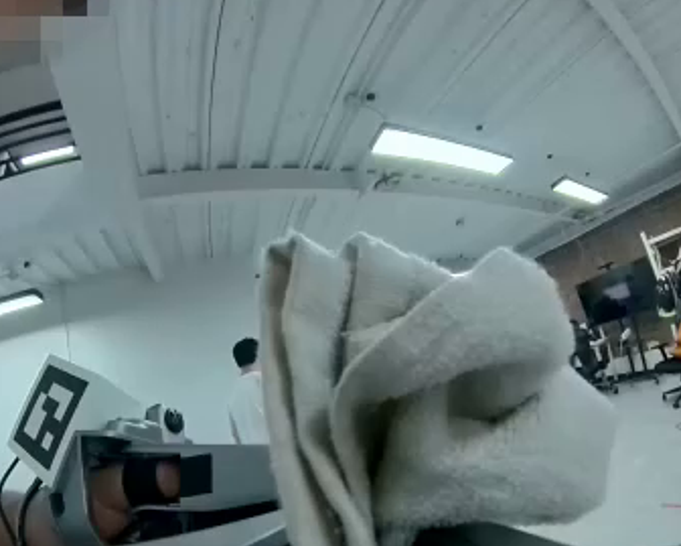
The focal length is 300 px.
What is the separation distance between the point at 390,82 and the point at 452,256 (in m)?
3.618

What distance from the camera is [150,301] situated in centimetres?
281.1

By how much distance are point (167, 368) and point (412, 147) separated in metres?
2.718

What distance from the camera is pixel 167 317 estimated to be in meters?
2.806

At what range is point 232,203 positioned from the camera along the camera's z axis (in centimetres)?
260.5

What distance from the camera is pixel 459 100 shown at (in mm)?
2076

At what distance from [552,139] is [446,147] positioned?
153.0cm

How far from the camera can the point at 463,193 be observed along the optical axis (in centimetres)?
307.0

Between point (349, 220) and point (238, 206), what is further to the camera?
point (349, 220)

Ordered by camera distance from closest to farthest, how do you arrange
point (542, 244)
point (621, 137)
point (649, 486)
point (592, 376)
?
point (649, 486), point (621, 137), point (592, 376), point (542, 244)

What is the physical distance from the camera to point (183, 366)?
8.752ft

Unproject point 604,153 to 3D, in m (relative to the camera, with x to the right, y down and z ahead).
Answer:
(2.846, -1.535, 2.756)

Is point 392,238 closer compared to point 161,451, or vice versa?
point 161,451

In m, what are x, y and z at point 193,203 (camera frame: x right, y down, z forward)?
(-1.172, -0.586, 2.444)

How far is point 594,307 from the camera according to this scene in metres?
3.617

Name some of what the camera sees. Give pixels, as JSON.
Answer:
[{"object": "cloth", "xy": [416, 413]}]

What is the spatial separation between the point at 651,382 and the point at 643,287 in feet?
4.307

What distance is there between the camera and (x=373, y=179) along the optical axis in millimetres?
2449
